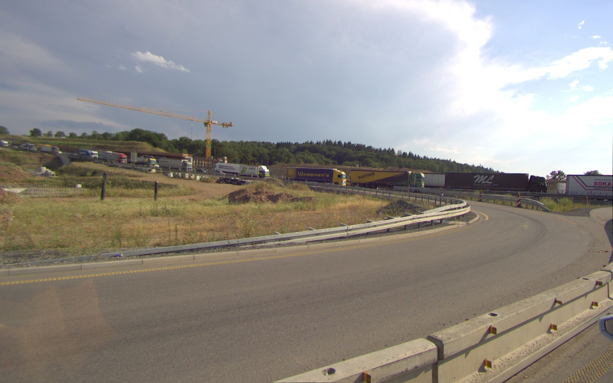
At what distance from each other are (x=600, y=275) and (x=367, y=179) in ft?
225

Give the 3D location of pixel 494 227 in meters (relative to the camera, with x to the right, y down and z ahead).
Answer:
(8.32, 1.44, 14.14)

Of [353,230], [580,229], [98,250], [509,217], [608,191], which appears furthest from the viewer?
[608,191]

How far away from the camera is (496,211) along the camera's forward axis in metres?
23.6

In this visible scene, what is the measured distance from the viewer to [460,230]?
1266cm

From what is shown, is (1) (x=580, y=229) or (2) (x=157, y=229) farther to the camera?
(1) (x=580, y=229)

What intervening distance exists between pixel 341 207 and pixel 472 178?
150 ft

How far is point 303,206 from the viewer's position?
23053mm

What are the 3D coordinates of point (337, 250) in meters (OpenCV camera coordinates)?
(0.73, 1.40, 8.02)

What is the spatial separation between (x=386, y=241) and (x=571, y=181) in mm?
59769

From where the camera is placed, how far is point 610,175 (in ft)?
164

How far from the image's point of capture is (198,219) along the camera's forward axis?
15.0m

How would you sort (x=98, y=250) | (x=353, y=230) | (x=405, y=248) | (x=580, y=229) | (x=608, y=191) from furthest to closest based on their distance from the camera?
(x=608, y=191) → (x=580, y=229) → (x=353, y=230) → (x=405, y=248) → (x=98, y=250)

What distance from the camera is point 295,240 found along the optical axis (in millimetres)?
8884

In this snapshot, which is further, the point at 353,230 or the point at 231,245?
the point at 353,230

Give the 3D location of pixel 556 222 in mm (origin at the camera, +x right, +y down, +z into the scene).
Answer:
(12976, 1439, 16496)

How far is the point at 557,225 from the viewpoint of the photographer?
50.0ft

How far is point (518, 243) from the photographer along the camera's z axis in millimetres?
9852

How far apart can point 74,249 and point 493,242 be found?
1120 cm

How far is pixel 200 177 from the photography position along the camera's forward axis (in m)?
78.5

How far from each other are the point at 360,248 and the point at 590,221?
16.5m

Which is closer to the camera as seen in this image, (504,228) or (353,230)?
(353,230)

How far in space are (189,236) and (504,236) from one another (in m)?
10.8
